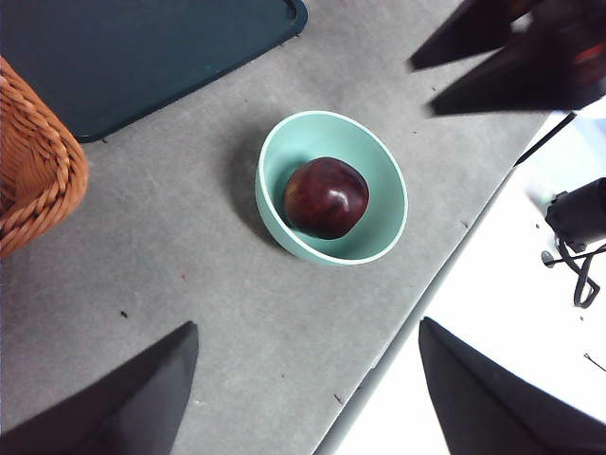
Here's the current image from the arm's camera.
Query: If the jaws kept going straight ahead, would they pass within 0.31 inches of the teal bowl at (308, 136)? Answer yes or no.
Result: no
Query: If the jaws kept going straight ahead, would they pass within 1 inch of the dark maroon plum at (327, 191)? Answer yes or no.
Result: yes
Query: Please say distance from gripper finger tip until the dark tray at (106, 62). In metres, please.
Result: About 0.289 metres from the dark tray at (106, 62).
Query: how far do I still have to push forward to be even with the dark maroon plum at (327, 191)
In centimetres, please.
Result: Around 18.4 centimetres forward.
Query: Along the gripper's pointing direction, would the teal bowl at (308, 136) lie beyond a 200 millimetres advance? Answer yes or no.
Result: yes
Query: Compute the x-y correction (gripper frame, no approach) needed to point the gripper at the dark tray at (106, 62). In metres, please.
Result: It's 0.151 metres left and 0.074 metres up.
